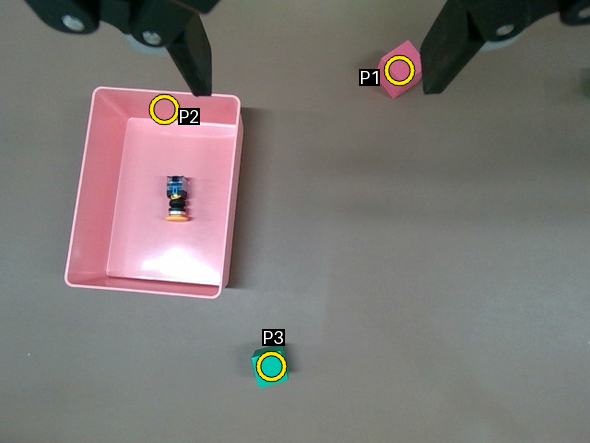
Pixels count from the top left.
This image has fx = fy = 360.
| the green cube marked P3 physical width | 5.5 centimeters |
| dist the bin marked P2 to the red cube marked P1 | 42.2 centimeters |
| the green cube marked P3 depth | 57.2 centimeters |
